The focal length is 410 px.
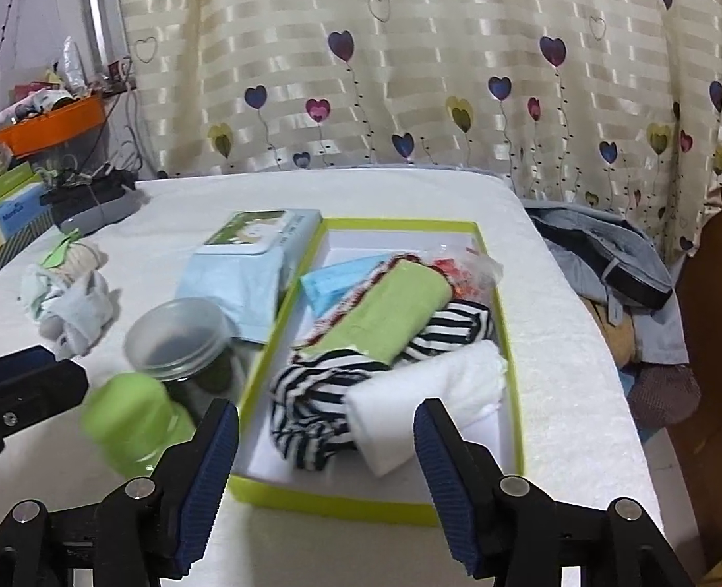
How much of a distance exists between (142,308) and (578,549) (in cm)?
38.8

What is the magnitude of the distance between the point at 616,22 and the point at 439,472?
891 mm

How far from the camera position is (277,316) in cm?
27.6

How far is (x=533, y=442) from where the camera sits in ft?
0.72

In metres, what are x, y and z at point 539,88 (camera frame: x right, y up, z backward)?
(0.370, 0.414, -0.691)

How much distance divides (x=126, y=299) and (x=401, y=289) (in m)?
0.28

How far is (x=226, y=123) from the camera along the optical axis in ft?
2.33

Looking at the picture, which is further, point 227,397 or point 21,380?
point 227,397

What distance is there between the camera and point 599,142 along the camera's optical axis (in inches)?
27.71

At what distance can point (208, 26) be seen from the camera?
23.90 inches

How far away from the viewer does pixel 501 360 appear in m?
0.23

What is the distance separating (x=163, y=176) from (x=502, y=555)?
806 mm

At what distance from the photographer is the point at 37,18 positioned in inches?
23.79

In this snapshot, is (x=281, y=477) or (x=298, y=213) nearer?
(x=281, y=477)

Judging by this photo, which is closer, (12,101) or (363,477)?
(363,477)

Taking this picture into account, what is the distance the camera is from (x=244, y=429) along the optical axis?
0.21m

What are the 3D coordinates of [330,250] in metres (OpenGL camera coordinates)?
(-0.031, 0.043, -0.404)

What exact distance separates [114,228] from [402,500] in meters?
0.55

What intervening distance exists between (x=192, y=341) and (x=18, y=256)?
1.757 feet

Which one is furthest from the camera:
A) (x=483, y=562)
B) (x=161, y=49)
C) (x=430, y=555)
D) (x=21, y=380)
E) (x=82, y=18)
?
(x=82, y=18)

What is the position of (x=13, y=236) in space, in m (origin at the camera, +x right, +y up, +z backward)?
(-0.599, 0.107, -0.510)

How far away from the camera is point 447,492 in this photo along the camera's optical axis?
0.09 m

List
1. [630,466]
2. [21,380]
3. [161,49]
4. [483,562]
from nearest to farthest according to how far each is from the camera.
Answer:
1. [483,562]
2. [21,380]
3. [630,466]
4. [161,49]
